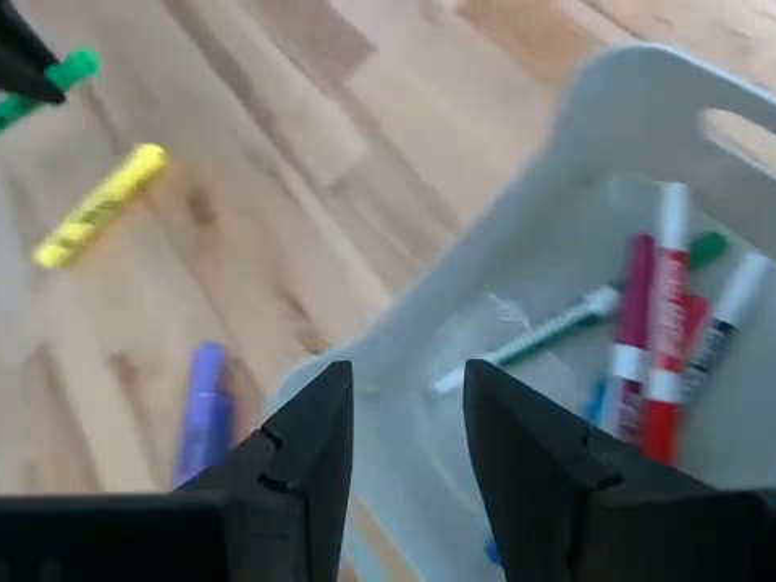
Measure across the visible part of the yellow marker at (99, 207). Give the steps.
Real size ≈ 12.4 cm
Edges: (42, 265), (160, 147)
Size in pixels = √((160 - 42)² + (265 - 147)²) = 167 px
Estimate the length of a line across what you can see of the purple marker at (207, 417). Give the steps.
Real size ≈ 2.6 cm
Edges: (185, 414), (231, 421)
Size in pixels = √((231 - 185)² + (421 - 414)²) = 47 px
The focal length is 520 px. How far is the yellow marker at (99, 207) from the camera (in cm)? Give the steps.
Distance from the camera = focal length × real size / size in pixels = 520 × 12.4 / 167 = 38.6 cm
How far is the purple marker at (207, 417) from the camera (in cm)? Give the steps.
Distance from the camera = focal length × real size / size in pixels = 520 × 2.6 / 47 = 28.8 cm
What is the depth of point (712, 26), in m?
0.24
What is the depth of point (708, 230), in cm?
21.7
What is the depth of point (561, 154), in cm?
21.2
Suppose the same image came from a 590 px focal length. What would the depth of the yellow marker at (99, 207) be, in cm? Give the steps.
Distance from the camera = focal length × real size / size in pixels = 590 × 12.4 / 167 = 43.8 cm
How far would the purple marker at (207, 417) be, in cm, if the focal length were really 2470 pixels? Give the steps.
Distance from the camera = focal length × real size / size in pixels = 2470 × 2.6 / 47 = 136.6 cm
